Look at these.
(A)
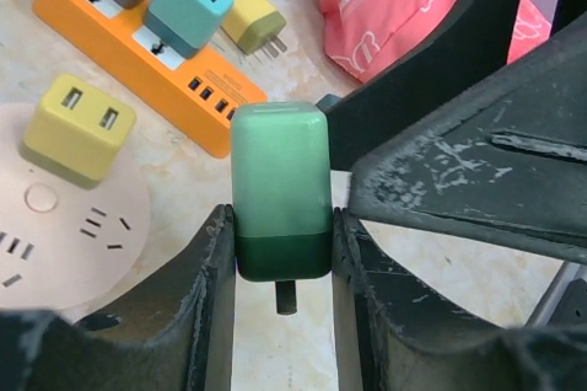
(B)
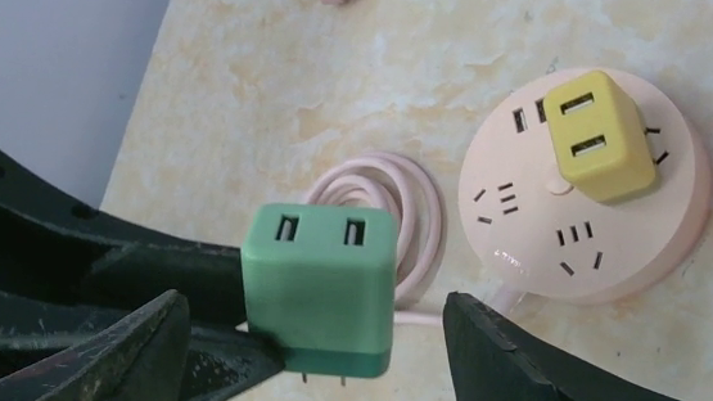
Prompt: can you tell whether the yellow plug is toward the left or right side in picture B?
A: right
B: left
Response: A

